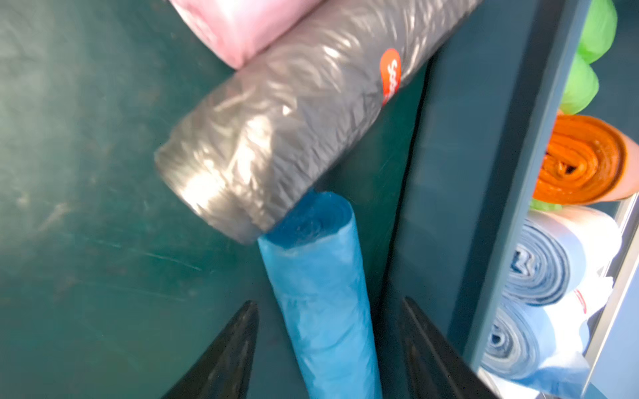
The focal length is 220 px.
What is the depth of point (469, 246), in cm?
11.1
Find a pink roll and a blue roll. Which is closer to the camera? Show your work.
Pink roll: pixel (236, 27), depth ~ 6.4 cm
Blue roll: pixel (311, 254), depth ~ 8.6 cm
Compare the depths: 6.4 < 8.6
Closer to the camera: pink roll
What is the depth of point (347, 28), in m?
0.077
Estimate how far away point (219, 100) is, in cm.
6.6
